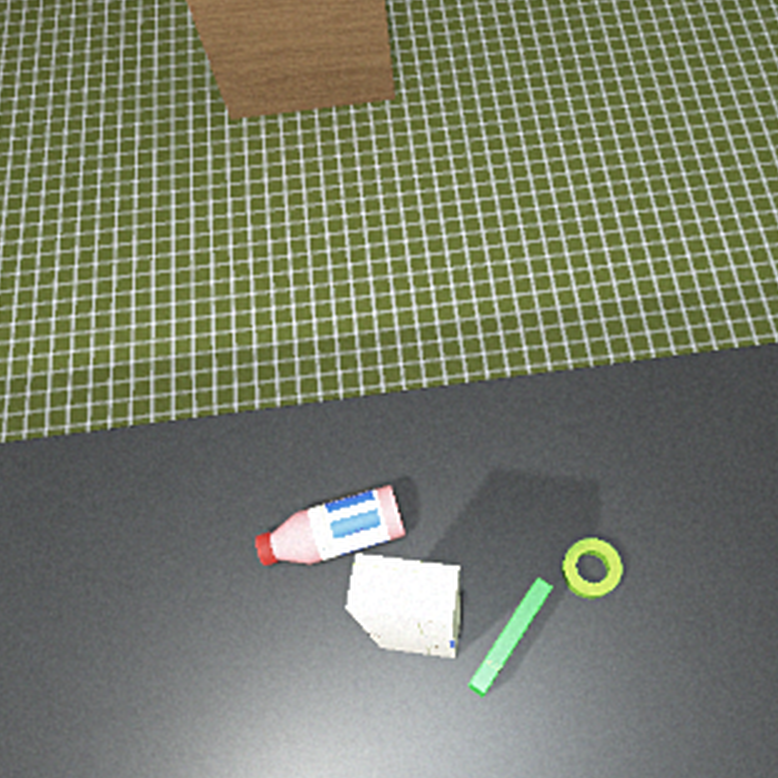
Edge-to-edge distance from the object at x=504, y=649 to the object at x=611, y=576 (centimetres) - 2.4cm
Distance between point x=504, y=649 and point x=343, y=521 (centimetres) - 18.7cm
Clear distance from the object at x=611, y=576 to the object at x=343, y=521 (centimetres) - 15.4cm
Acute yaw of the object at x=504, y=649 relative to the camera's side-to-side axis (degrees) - 54 deg
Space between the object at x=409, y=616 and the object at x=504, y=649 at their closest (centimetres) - 2.5cm
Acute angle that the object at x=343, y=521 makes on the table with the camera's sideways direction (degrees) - 15 deg
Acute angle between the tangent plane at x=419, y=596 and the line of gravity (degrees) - 90 deg
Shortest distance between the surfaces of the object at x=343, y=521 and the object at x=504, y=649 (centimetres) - 12.8cm
